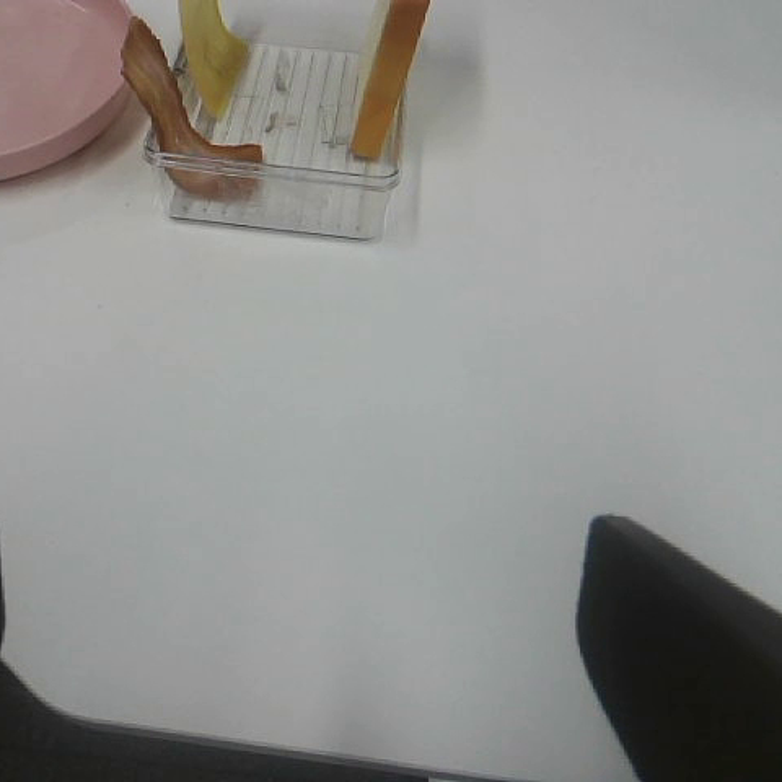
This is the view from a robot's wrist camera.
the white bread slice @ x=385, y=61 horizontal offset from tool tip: 55 mm right
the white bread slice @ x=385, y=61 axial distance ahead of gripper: 353 mm
